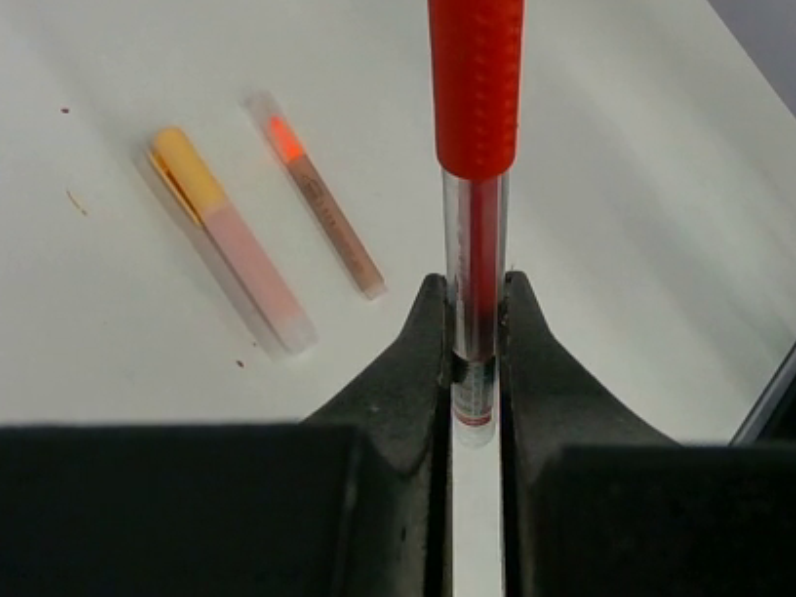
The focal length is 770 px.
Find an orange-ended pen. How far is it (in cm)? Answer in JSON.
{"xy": [264, 112], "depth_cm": 39.4}
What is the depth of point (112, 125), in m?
0.35
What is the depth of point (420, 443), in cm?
7.2
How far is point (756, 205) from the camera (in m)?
0.61
